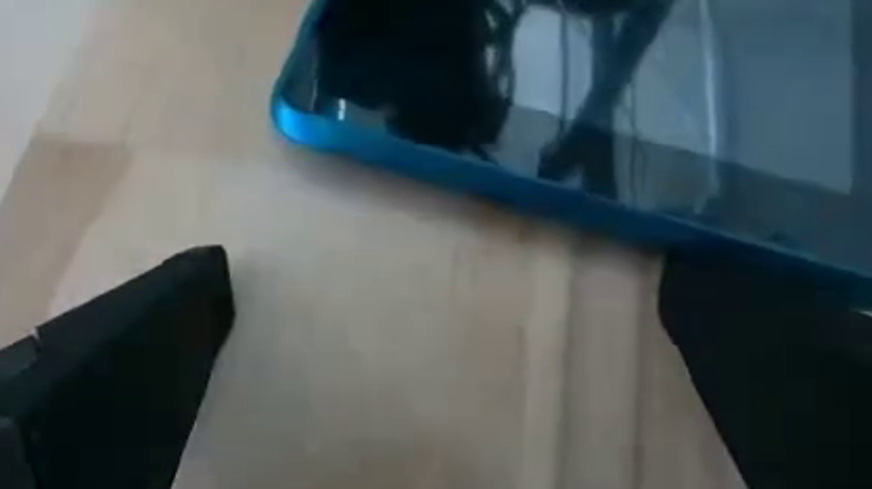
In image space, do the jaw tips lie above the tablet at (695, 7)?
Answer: No.
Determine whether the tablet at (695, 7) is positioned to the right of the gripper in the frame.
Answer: yes
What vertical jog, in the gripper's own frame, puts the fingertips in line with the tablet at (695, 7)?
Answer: Go 0.040 m up.
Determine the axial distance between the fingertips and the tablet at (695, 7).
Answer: About 0.028 m along the axis.
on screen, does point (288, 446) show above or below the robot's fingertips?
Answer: In the photo, point (288, 446) is below the robot's fingertips.
